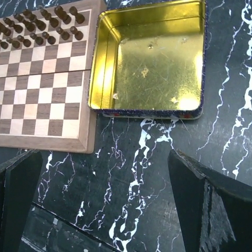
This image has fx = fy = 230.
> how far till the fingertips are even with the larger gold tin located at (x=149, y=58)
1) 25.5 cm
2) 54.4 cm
1
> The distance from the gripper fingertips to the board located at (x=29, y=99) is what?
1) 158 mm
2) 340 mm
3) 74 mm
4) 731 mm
2
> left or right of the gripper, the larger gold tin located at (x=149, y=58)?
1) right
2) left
1
